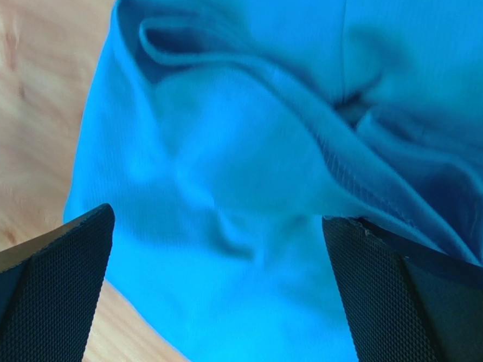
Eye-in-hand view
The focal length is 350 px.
**What side-to-side motion aligns the claw with the teal-blue fabric at column 311, row 95? I need it in metres. Return JSON. Use signs: + is right.**
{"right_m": 0.036}

**Estimate the distance from the camera to the teal-blue fabric at column 311, row 95. I need it in metres. Return JSON.**
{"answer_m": 0.137}

